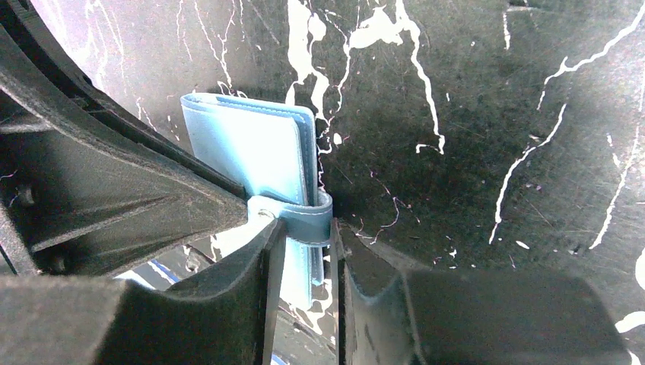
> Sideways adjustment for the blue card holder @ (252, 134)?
Left 2.2 cm
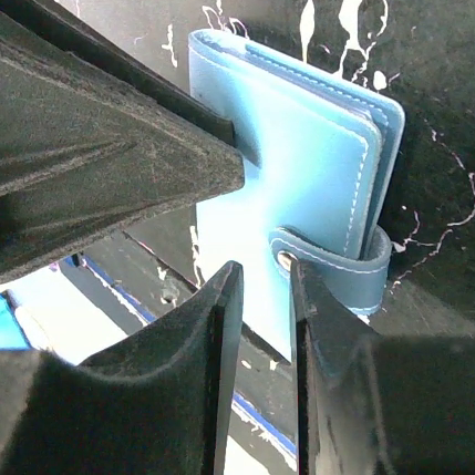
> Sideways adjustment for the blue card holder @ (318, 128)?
Right 1.6 cm
